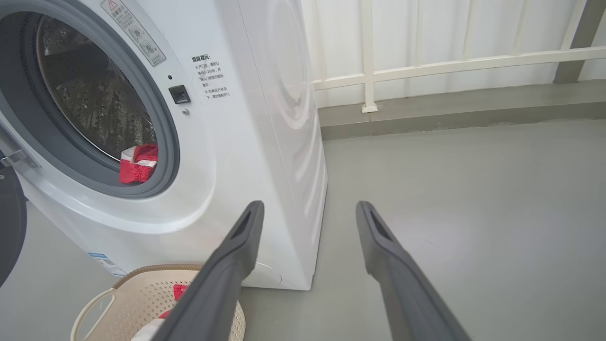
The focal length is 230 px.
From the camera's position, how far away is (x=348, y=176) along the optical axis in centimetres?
83.3

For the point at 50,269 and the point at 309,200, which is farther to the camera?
the point at 50,269

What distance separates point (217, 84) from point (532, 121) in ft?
3.881

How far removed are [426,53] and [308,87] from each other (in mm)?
737

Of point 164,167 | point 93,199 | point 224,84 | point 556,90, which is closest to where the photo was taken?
point 224,84

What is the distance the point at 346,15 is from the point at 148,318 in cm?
117.5

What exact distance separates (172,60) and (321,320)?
511mm

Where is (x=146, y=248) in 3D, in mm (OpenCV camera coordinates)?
(-336, 176, 502)

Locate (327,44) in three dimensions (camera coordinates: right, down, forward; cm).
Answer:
(12.3, -54.3, 101.1)

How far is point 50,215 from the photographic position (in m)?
0.499

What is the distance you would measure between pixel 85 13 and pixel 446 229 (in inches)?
30.27

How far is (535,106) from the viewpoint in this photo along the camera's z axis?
83.9 centimetres

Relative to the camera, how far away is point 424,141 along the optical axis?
0.919 meters

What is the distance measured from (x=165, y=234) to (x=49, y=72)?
1.194 feet

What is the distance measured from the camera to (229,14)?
9.11 inches

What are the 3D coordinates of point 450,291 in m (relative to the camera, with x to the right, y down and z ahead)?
(0.305, 0.249, 0.457)

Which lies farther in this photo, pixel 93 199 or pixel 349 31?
pixel 349 31

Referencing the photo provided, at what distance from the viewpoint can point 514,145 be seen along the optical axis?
0.781 meters

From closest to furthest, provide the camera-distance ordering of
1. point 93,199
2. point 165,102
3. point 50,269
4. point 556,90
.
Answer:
point 165,102 → point 93,199 → point 50,269 → point 556,90

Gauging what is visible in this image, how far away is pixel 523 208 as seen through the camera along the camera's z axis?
57.4cm

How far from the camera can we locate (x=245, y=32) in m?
0.263

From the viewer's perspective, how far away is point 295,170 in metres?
0.428

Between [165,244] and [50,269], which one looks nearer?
[165,244]
